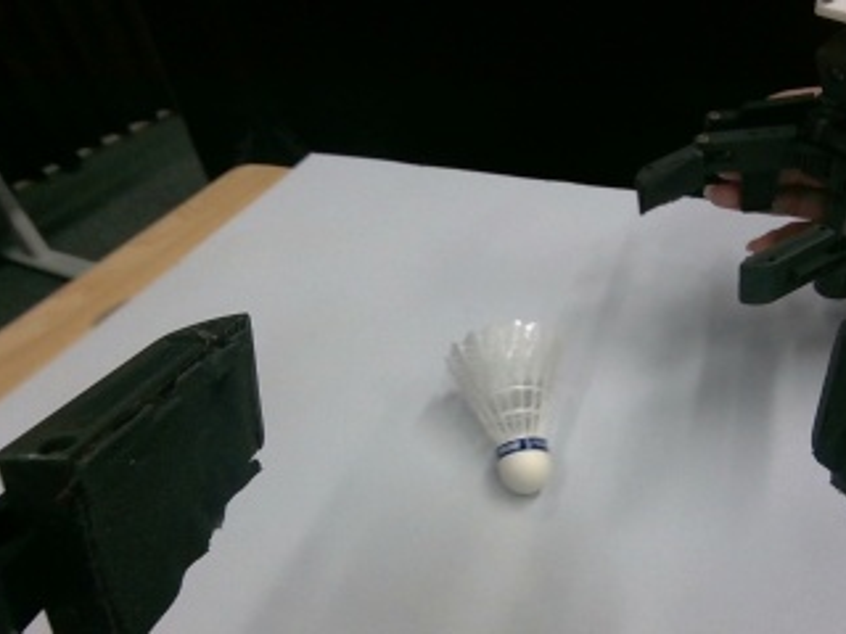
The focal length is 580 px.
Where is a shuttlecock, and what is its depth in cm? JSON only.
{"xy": [511, 397], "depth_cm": 28.9}
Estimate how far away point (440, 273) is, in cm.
42.9
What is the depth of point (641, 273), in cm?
41.9
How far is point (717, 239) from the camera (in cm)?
44.6
